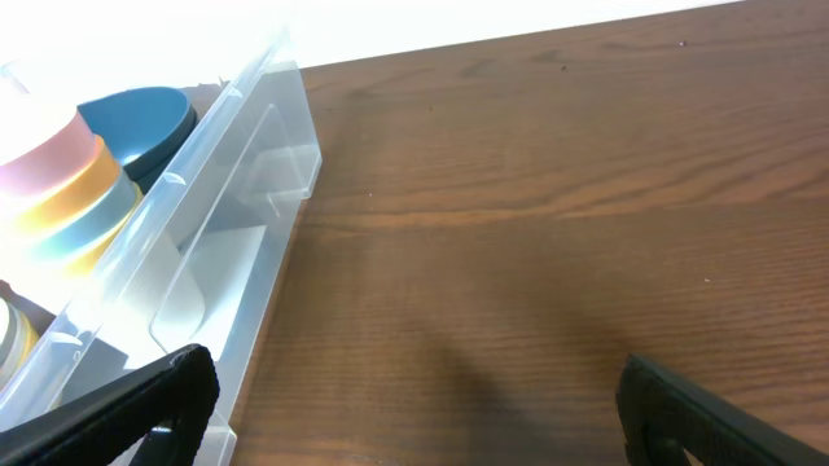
### how far do I still have to push forward to be even with the container seen at [159, 284]
Report lengths in m. A rough figure will do. Tell me briefly.
About 0.08 meters, forward only.

### Estimate how far the container seen at [159, 284] sits to the left or right of the gripper tips. Report lengths in m. A rough figure will do. Tell me briefly.
Something like 0.11 meters to the left.

